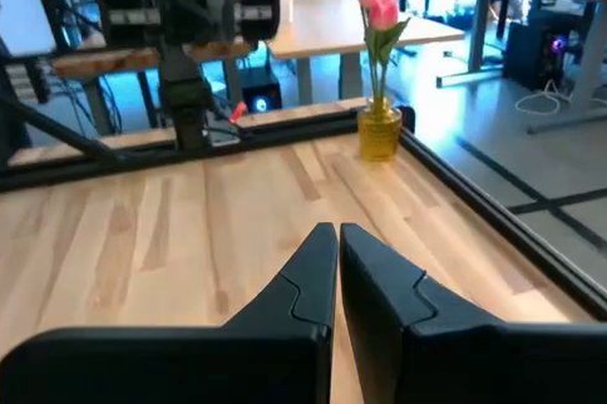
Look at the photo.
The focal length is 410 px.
Not the length, the width: how wide is the yellow vase (cm)?
6.8
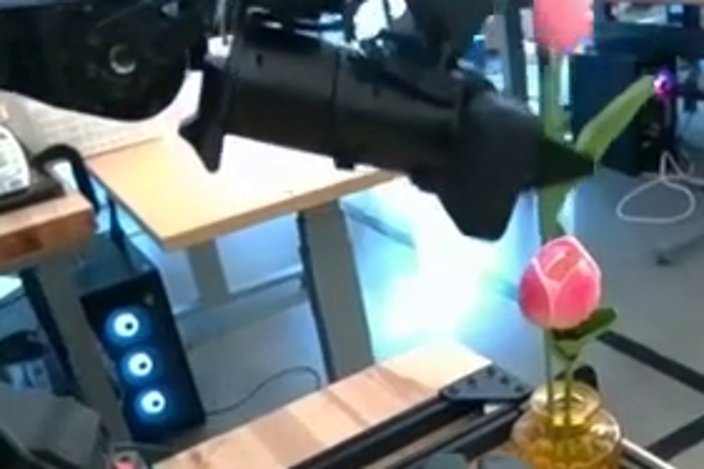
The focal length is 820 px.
Not the length, the width: how wide is the pink tulip at 559,282 (cm)?
3.2
